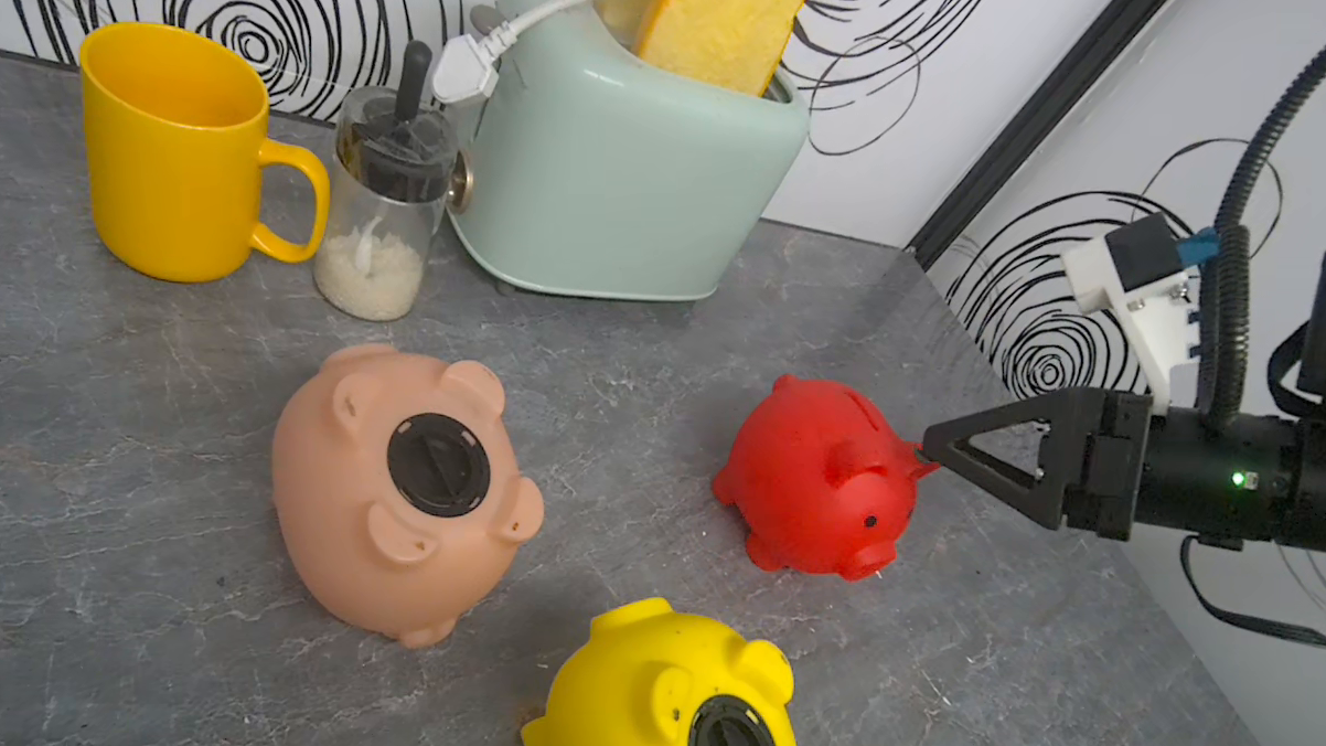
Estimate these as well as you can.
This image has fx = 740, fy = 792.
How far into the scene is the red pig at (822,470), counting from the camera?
43.2 cm, roughly.
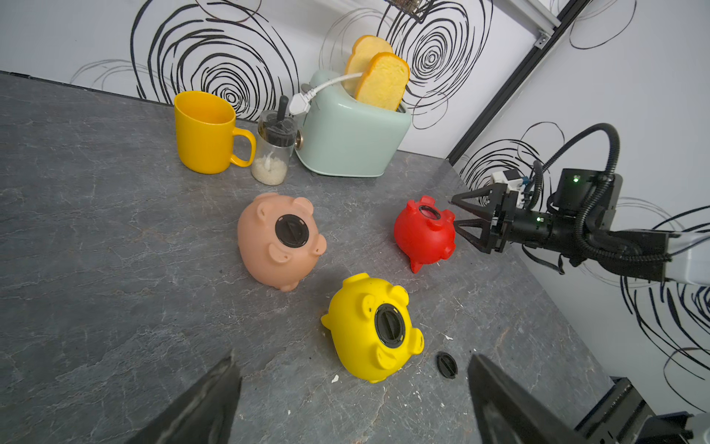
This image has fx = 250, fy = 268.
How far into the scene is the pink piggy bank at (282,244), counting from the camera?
29.6 cm, roughly.
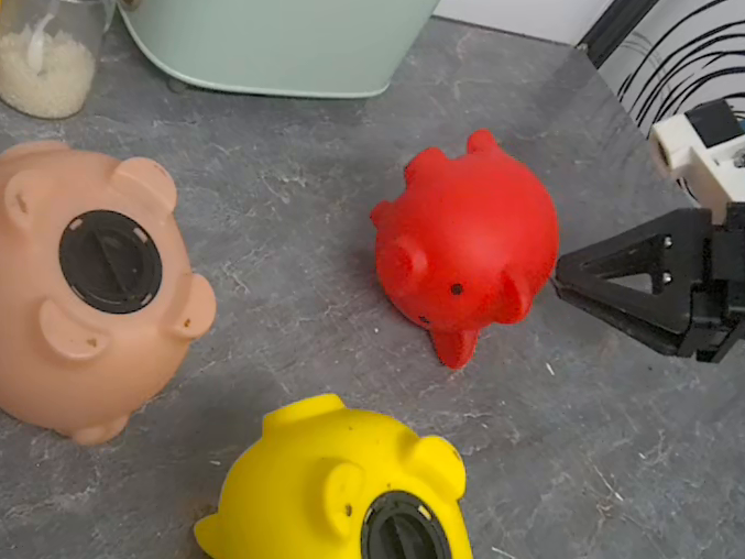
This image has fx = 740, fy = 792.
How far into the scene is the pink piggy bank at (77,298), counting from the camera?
28.6 cm, roughly.
